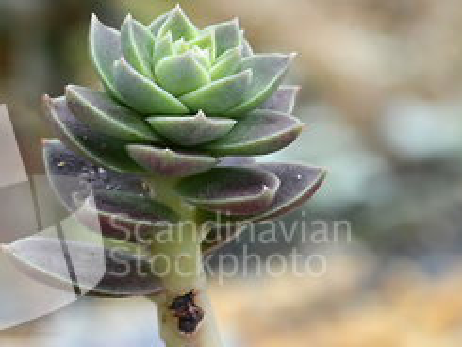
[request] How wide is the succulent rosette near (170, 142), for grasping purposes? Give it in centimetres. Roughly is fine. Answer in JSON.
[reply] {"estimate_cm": 6}
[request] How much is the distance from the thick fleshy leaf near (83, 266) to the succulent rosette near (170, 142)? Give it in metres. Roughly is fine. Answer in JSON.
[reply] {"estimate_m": 0.03}
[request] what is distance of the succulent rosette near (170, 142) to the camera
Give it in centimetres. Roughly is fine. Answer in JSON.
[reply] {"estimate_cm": 21}
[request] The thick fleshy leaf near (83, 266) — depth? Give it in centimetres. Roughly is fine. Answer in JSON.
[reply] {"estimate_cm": 21}
